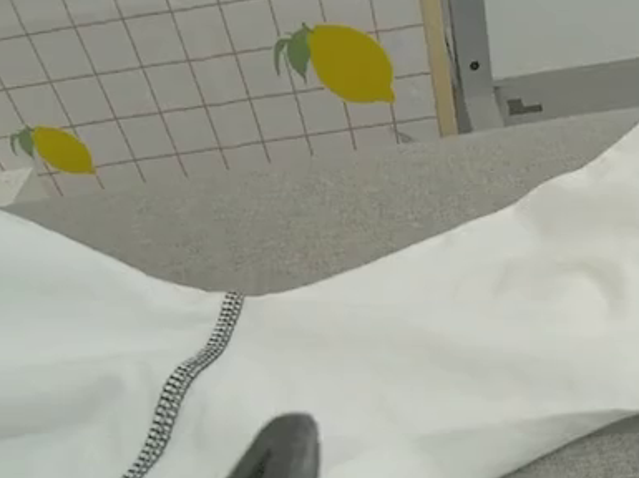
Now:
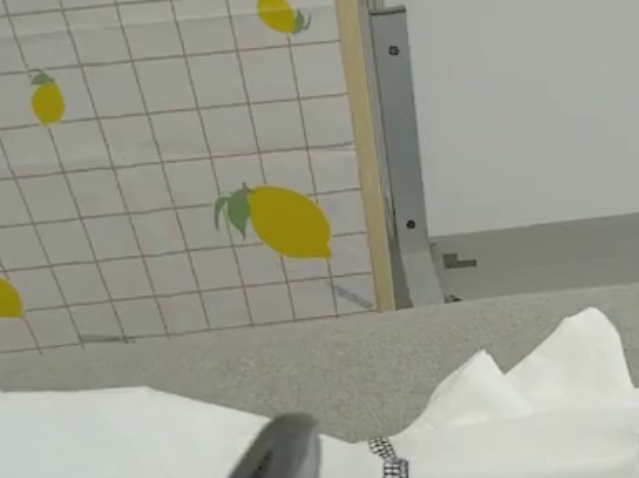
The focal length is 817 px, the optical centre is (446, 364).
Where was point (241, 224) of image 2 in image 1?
[302, 68]
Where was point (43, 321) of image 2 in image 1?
[113, 175]
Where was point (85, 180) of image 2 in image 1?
[144, 26]
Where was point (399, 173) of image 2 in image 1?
[462, 10]
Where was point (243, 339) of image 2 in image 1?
[319, 161]
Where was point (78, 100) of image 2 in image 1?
out of view
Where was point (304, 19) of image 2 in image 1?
out of view
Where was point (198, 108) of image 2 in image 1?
out of view
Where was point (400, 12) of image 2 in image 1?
out of view
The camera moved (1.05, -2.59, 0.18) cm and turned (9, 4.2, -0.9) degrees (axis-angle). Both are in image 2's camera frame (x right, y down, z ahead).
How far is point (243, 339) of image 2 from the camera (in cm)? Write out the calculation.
Match in image 1: (319, 161)
Lens distortion: small
Corrected for the turn = (319, 161) rotated by (-9, -4.2, 0.9) degrees = (263, 289)
Disparity in y = 289 - 339 = -50 px
Pixels from centre = 289 - 364 = -75 px
Depth = (focal length * move down - pixels from centre * move ahead) / disparity = (817 * (-2.59) - (-75) * 0.18) / (-50) = (-2116.03 - (-13.5)) / (-50) = -2102.53 / (-50) = 42.1 cm
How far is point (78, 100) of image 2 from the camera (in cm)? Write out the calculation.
Match in image 1: out of view, so can't triangulate
Depth ≈ 78.3 cm
